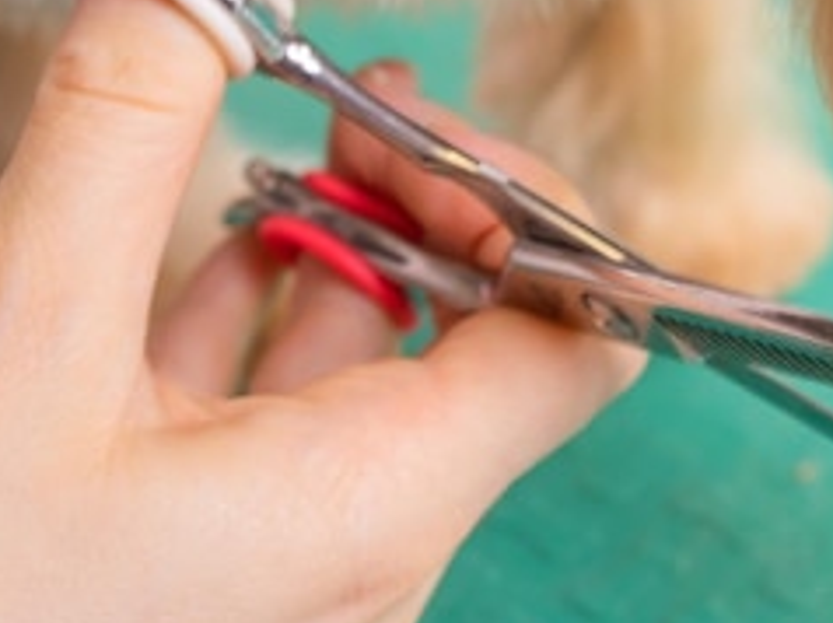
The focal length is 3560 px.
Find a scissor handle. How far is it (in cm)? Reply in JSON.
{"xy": [285, 50], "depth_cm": 43.1}
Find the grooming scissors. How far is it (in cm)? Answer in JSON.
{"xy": [589, 257], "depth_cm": 46.6}
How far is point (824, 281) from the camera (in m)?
0.698
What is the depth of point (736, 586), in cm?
58.6
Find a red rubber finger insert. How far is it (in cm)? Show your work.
Pixel: (337, 260)
Edges: (264, 218), (414, 313)
Size in the image = √((414 − 264)² + (313 − 218)²) = 178 px
Physical size ≈ 2.6 cm
Depth = focal length × physical size / size in the image = 3560 × 2.6 / 178 = 52.0 cm
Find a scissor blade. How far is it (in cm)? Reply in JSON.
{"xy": [824, 355], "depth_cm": 44.2}
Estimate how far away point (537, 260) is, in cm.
46.8
